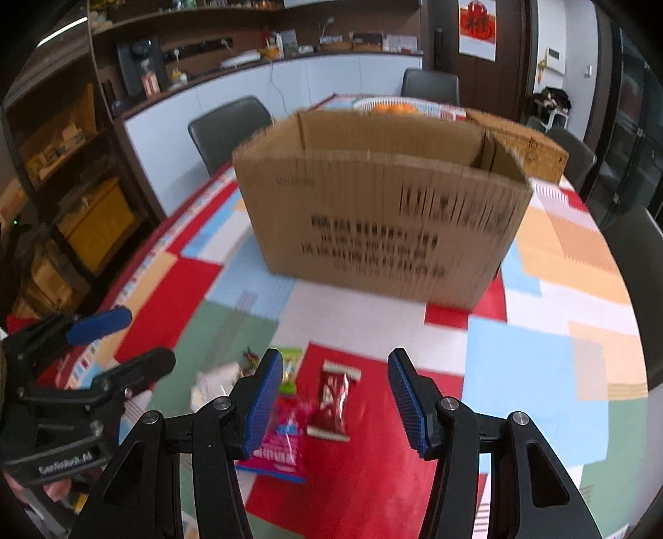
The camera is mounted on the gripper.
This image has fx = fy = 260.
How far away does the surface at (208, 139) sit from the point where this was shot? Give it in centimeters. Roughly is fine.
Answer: 69 cm
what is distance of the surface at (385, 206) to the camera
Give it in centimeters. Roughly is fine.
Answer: 17 cm
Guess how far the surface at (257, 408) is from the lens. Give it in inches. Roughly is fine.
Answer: 3 in
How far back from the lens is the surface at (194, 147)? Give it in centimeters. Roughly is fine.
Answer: 88 cm
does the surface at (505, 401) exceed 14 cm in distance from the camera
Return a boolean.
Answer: true
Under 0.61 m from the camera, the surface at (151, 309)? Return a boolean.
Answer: true
